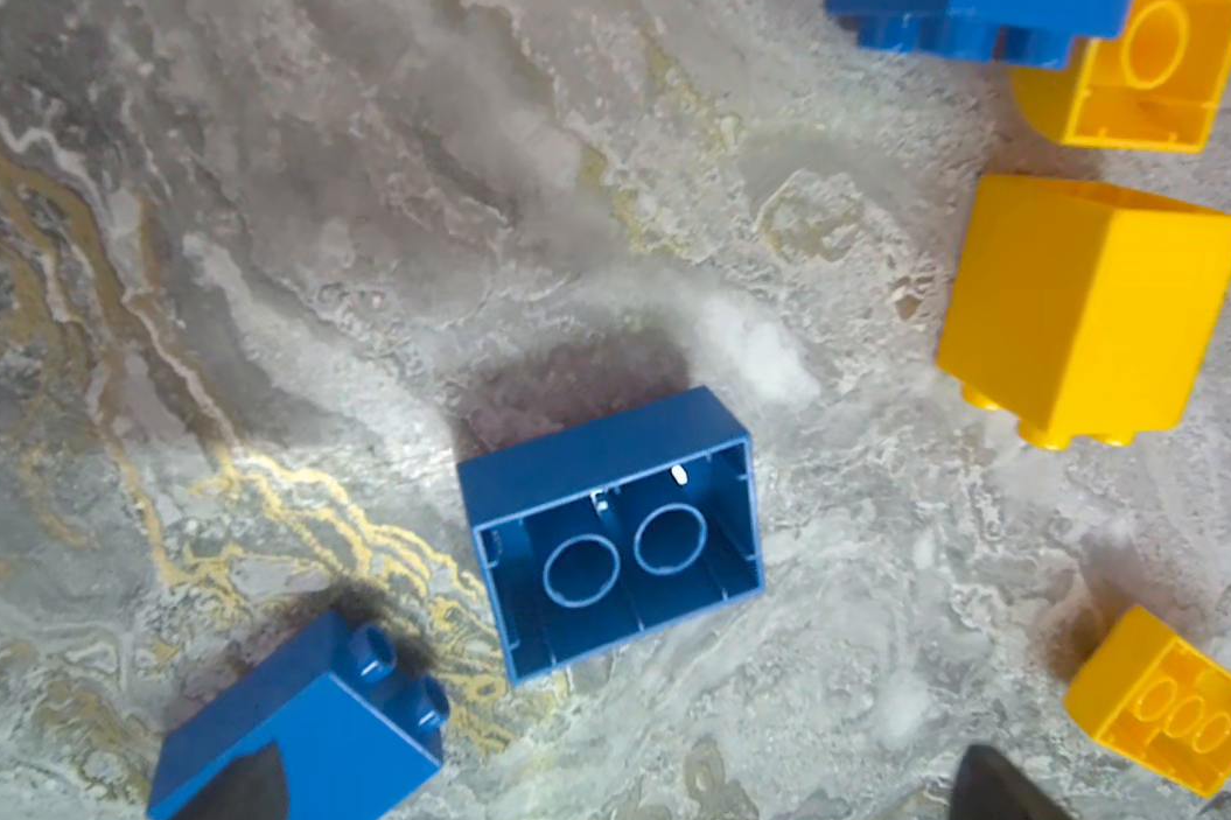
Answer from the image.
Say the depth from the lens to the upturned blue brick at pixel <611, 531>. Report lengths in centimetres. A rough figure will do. 14
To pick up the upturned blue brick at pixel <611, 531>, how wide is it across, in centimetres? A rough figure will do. 5
